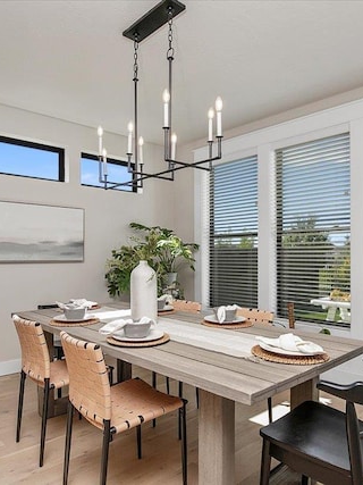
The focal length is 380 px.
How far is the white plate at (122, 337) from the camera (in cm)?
204.9
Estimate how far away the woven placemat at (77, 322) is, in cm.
253.1
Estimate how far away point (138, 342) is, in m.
1.975
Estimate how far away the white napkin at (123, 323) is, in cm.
219.7
